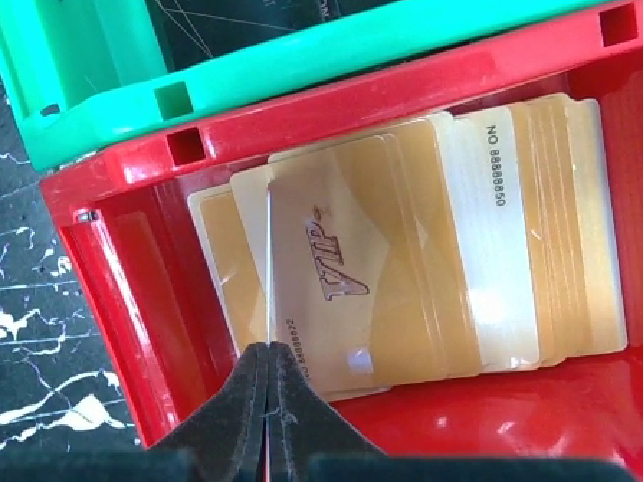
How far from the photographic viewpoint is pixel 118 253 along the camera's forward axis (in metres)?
0.159

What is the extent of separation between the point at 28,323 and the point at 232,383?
0.136 m

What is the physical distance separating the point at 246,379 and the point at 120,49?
0.127 m

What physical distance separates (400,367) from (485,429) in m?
0.035

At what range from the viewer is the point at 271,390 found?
10.6 cm

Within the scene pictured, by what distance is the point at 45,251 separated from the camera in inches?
7.92

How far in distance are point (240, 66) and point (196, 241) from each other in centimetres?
9.3

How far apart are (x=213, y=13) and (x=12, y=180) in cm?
9.3

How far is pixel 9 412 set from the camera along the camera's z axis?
213mm

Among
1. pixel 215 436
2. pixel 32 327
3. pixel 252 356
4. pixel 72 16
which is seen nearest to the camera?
pixel 215 436

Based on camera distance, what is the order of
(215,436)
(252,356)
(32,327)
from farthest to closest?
(32,327)
(252,356)
(215,436)

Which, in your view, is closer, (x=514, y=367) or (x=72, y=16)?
(x=72, y=16)

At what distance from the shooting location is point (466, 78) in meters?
0.119

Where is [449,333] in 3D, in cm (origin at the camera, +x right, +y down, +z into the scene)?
(4.3, 3.1, 19.3)

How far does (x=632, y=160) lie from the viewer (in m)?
0.180

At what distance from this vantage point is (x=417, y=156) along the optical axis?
180 millimetres

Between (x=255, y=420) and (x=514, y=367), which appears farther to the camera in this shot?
(x=514, y=367)

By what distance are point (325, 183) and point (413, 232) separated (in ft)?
0.106

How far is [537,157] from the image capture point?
18.2 cm

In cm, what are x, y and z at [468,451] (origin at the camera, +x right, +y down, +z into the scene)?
(4.4, 6.3, 16.9)

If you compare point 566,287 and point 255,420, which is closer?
point 255,420

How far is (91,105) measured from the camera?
0.119 meters

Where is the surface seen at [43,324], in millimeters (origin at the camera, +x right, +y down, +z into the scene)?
(-107, 32, 207)
